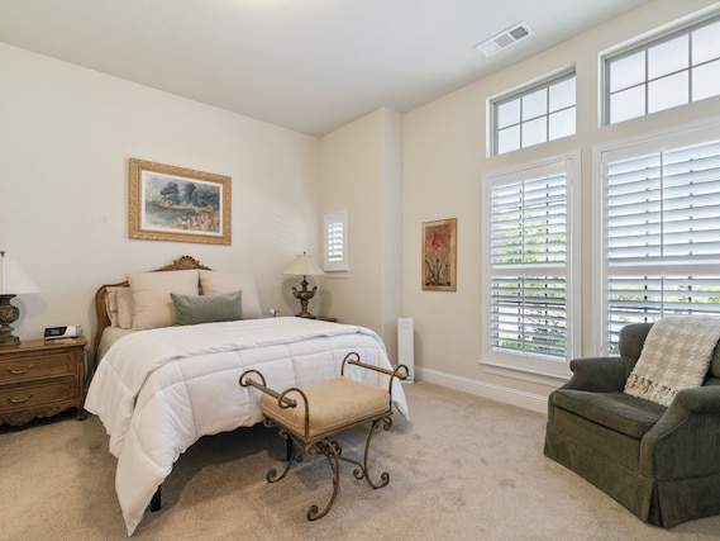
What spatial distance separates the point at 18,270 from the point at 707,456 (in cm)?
442

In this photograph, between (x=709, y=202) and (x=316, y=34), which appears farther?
(x=316, y=34)

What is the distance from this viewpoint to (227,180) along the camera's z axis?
4258 millimetres

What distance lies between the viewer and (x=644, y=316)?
2.65 metres

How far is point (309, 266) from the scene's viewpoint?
173 inches

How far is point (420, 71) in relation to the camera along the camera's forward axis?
11.5 feet

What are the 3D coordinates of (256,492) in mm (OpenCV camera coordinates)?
(-556, 1185, 1997)

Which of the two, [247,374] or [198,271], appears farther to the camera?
[198,271]

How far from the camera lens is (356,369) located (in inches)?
106

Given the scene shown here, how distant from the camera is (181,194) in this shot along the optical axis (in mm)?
3939

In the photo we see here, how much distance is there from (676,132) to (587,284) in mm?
1153

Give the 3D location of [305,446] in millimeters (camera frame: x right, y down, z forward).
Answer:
(-257, 827, 1758)

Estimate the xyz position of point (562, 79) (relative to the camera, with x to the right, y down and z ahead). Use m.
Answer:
(1.72, -1.63, 3.23)

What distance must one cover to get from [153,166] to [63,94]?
878 mm

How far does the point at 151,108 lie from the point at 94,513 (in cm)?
352

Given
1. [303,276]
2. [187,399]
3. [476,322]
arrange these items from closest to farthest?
[187,399] → [476,322] → [303,276]

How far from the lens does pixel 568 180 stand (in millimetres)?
3035

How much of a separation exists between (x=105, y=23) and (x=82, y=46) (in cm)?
47

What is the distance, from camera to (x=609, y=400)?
2.11 m

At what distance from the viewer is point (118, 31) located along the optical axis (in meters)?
2.87

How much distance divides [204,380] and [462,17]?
9.87ft

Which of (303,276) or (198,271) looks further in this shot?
(303,276)

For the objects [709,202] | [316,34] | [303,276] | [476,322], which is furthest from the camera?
[303,276]
